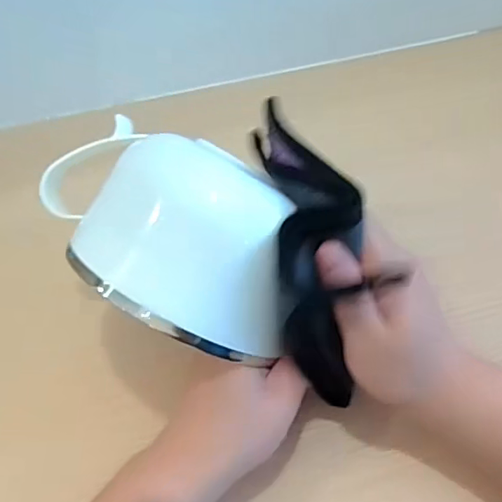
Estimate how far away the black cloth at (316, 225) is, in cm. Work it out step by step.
Endpoints: (273, 97), (316, 393)
Real span ~ 17.3 cm
Span in pixels = sqrt((316 - 273)**2 + (393 - 97)**2) = 299 px
Focal length ~ 530 px
Distance from the camera = focal length * real span / span in pixels = 530 * 17.3 / 299 = 30.7 cm
